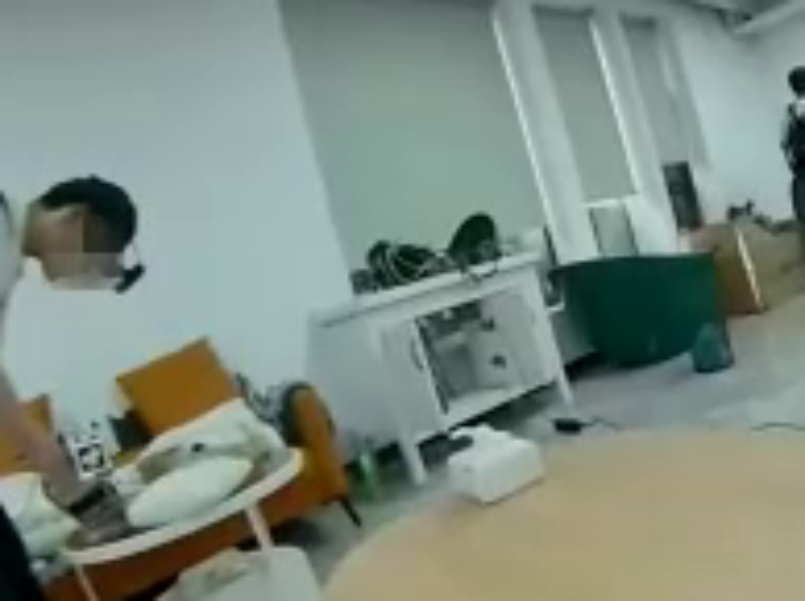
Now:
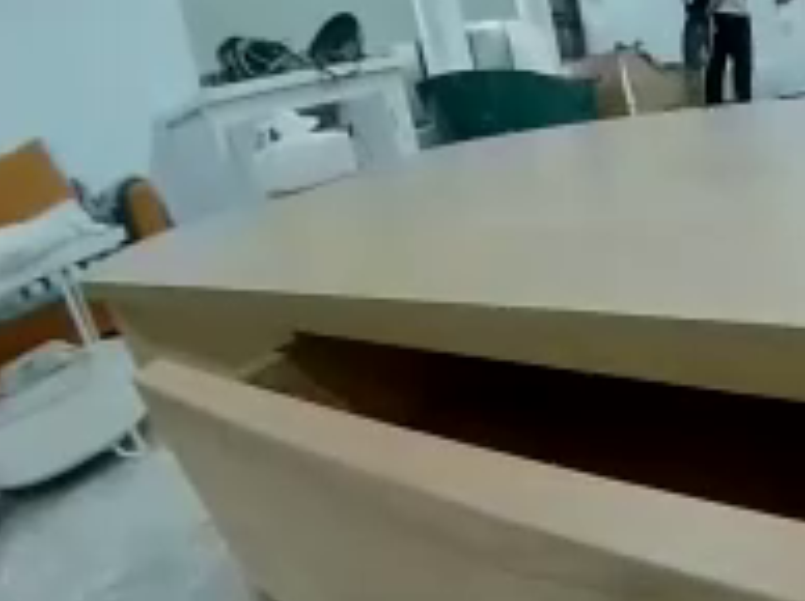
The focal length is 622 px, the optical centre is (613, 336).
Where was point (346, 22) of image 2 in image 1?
[482, 221]
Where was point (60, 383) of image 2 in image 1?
[239, 593]
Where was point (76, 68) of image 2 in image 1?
[238, 271]
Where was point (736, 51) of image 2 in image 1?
out of view
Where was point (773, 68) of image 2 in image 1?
out of view
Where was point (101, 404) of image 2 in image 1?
out of view
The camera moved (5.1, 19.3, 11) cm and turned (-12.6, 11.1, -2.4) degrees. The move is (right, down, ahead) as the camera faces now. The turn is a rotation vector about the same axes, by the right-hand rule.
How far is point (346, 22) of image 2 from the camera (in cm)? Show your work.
Same point in image 1: (482, 221)
Lens distortion: too large to triangulate
Depth ≈ 251.3 cm
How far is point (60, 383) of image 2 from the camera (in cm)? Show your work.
Same point in image 1: (239, 593)
Lens distortion: too large to triangulate
Depth ≈ 106.2 cm
